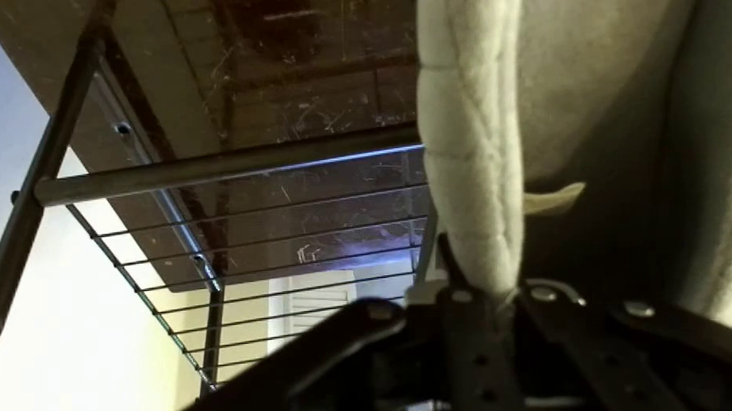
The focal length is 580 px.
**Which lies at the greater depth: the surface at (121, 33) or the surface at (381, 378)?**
the surface at (121, 33)

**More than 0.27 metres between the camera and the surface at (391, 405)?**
no

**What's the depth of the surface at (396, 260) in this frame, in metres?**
0.642 metres

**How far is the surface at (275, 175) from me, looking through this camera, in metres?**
0.527 metres

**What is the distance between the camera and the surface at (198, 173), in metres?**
0.307 metres

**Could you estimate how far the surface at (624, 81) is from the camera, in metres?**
0.147 metres

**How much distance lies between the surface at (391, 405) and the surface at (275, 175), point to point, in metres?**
0.420 metres

